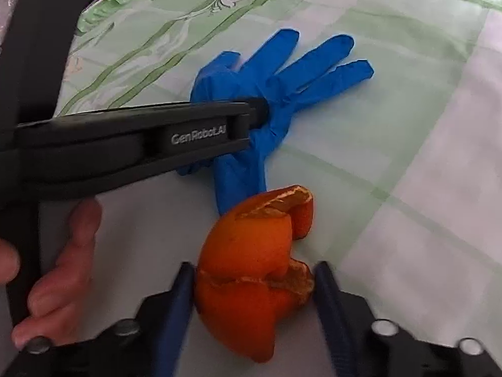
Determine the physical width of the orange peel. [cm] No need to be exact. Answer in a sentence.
I'd put it at 4 cm.
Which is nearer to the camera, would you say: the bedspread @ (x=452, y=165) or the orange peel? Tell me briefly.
Closer: the orange peel
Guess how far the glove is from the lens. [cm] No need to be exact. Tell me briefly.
18 cm or so.
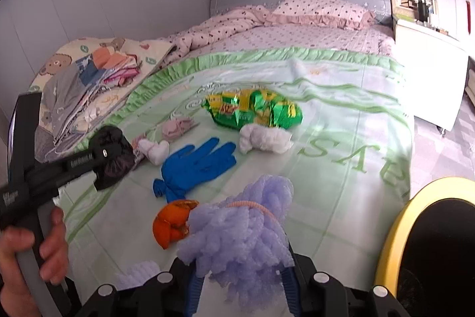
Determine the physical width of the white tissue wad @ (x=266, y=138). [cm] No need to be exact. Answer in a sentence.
I'd put it at 4 cm.
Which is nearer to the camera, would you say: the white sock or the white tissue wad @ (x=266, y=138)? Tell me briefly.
Closer: the white tissue wad
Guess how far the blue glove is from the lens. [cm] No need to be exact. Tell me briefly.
32 cm or so.
